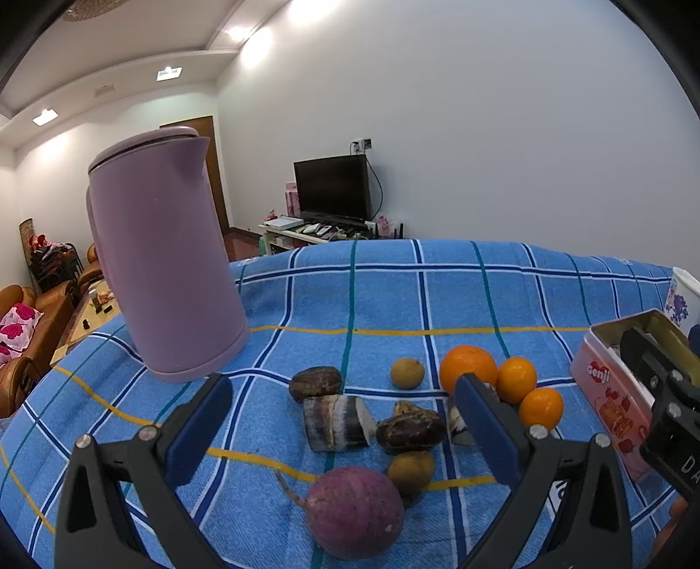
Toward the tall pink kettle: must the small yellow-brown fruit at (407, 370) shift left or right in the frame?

Left.

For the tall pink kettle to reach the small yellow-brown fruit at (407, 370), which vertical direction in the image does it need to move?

Down.

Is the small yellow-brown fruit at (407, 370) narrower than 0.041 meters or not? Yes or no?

Yes.

